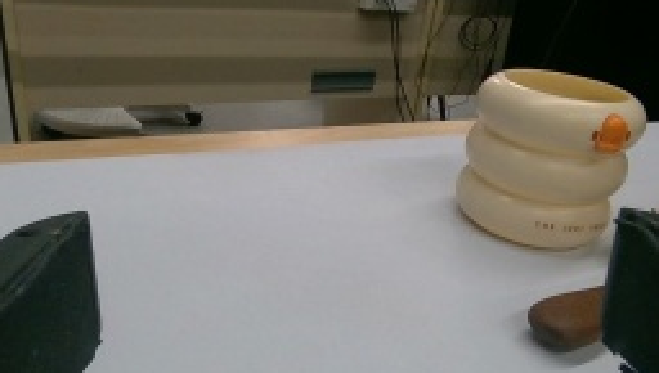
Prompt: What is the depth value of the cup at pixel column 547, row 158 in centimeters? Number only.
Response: 35.0

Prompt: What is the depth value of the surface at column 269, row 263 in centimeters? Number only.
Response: 32.0

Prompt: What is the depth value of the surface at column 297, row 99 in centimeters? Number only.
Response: 166.0

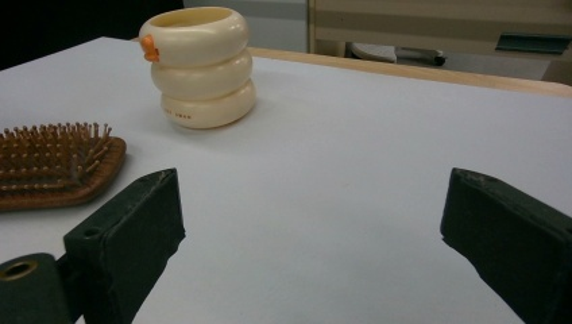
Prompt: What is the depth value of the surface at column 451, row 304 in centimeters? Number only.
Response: 15.5

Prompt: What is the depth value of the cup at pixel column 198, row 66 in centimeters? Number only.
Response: 26.2

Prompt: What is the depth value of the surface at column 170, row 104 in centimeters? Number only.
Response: 28.9

